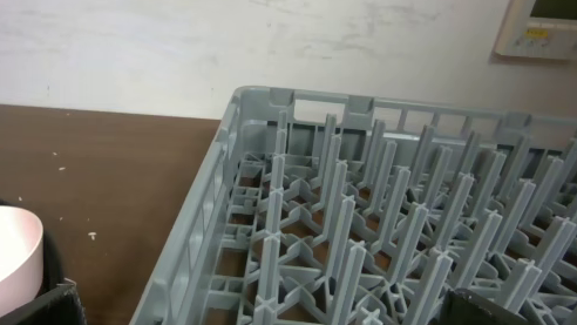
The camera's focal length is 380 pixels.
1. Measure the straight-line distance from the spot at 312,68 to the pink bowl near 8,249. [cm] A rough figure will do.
about 45 centimeters
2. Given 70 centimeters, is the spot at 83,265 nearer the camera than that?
yep
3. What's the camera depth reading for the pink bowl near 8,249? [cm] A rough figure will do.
about 29 centimeters
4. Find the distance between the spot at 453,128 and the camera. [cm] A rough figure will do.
about 50 centimeters
